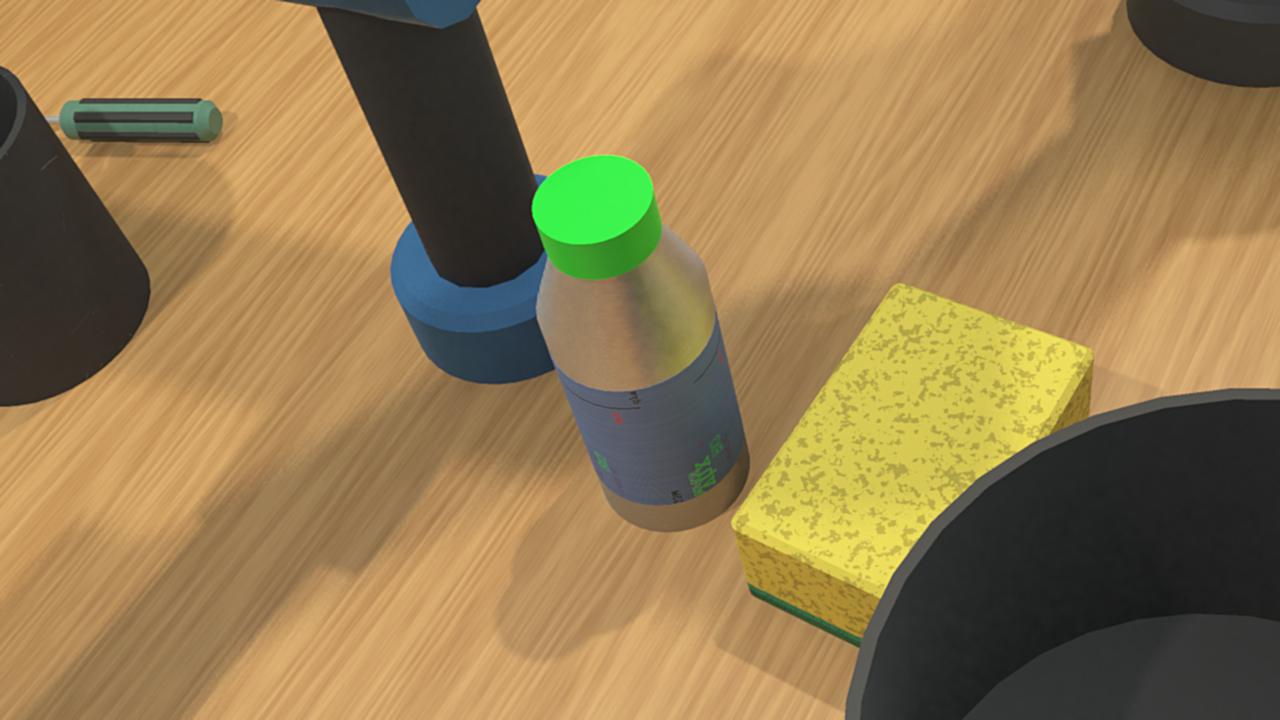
Prompt: Please compute the straight-line distance between the bottle at (x=638, y=347) and the sponge at (x=898, y=450). A rough figure will do.
Response: That's roughly 8 centimeters.

Prompt: Please compute the straight-line distance between the screwdriver at (x=140, y=120) and point (x=1015, y=415). A rough figure will do.
Response: That's roughly 37 centimeters.

Prompt: Please compute the straight-line distance between point (x=514, y=322) and point (x=576, y=444). A rough figure will do.
Response: That's roughly 4 centimeters.

